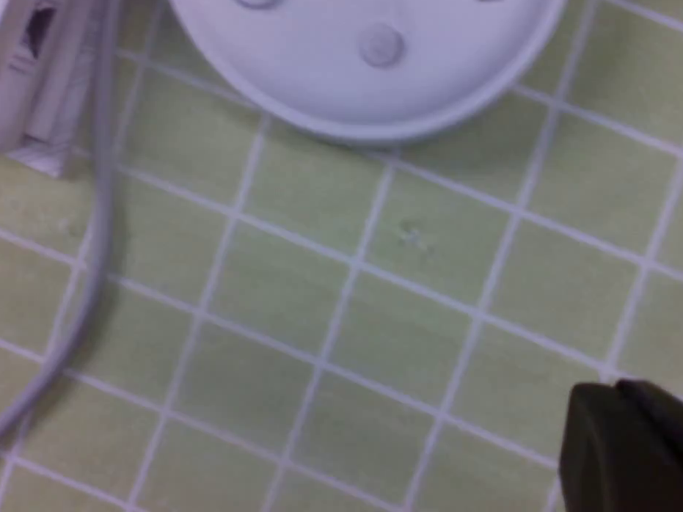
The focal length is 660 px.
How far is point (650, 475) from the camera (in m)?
0.087
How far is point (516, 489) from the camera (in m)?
0.247
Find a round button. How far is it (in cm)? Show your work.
Position in the image: (381, 41)
Endpoints: (358, 45), (403, 45)
Size in pixels = 403 − 358 = 45 px
True size ≈ 1.4 cm
Distance = focal length × true size ÷ size in pixels = 660 × 1.4 ÷ 45 = 20.5 cm
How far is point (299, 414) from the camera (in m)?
0.248
